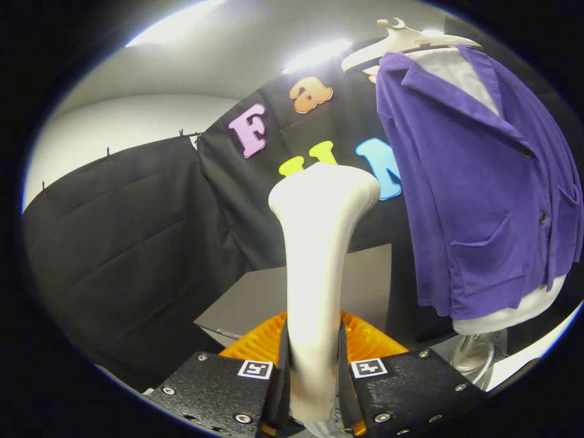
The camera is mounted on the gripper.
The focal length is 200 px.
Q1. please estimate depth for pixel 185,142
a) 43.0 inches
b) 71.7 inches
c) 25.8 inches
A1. a

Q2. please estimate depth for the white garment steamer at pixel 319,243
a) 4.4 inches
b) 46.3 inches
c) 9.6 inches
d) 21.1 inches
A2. a

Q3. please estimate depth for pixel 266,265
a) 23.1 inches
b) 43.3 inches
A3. b

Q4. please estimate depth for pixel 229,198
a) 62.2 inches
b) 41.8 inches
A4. b

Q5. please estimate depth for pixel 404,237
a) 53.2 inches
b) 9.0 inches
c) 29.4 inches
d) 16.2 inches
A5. c

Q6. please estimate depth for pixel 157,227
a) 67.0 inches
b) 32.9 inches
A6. b

